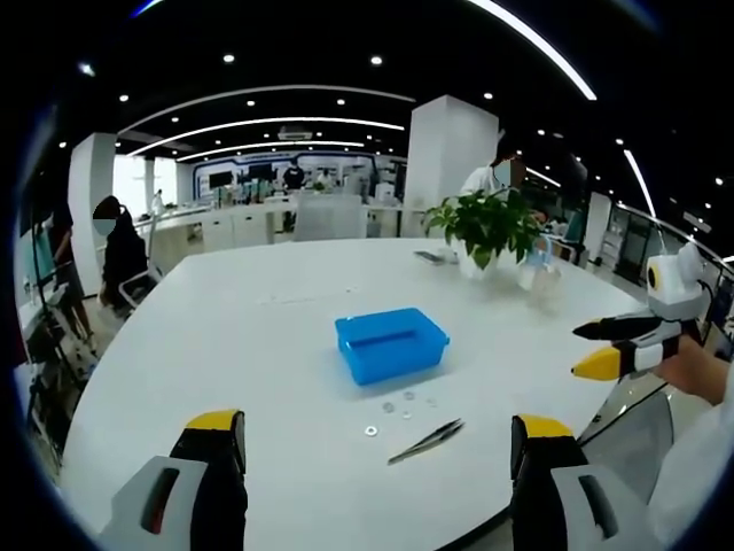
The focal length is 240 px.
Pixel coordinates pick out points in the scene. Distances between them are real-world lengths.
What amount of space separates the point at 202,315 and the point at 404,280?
23.13 inches

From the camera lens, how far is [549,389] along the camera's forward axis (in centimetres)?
35.0

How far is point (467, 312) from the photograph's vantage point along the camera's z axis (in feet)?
1.955

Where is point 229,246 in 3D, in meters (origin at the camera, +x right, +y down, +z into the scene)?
(-1.685, -0.582, 2.290)

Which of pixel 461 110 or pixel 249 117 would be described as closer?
pixel 461 110

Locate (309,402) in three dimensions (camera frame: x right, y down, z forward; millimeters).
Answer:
(-104, 151, 320)

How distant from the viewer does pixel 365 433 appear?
0.931 ft

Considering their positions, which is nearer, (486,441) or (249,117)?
(486,441)

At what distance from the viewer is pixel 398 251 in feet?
3.359

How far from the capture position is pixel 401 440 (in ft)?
0.909

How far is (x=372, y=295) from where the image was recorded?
64.0cm

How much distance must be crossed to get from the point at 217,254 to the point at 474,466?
3.762 ft

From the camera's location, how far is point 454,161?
8.948ft

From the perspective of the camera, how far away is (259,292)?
0.610 metres

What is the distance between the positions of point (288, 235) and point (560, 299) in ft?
10.891

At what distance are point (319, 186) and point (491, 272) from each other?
4.558 m

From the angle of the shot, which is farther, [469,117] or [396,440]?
[469,117]
